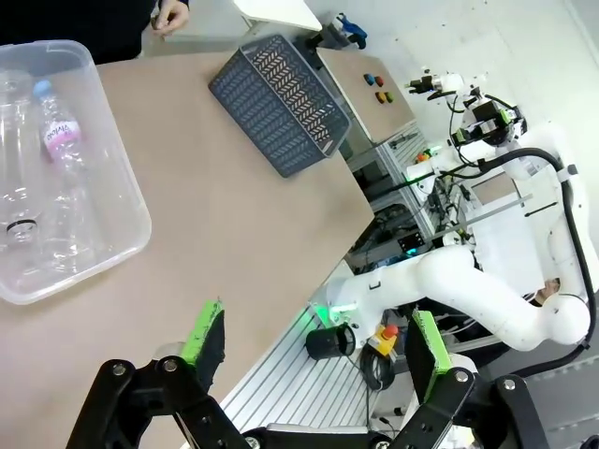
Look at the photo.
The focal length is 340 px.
> If I'm looking through this camera, how far away is the dark blue-grey lattice basket at 282,105 (cm)?
Looks like 63.7 centimeters.
> the camera and the spot at pixel 115,333 less than 60 centimeters apart?
Yes.
> Please tell me the depth of the tan table at 235,215 as seen from the camera. (Unit: cm)
Approximately 62.2 centimeters.
> between the spot at pixel 35,313 and the spot at pixel 323,166 which is further from camera
The spot at pixel 323,166 is the more distant one.
> Does the spot at pixel 23,360 sit beyond the 56 centimeters mark from the camera?
No.
> Does the spot at pixel 377,50 appear deeper in the image than the spot at pixel 281,108?
Yes.
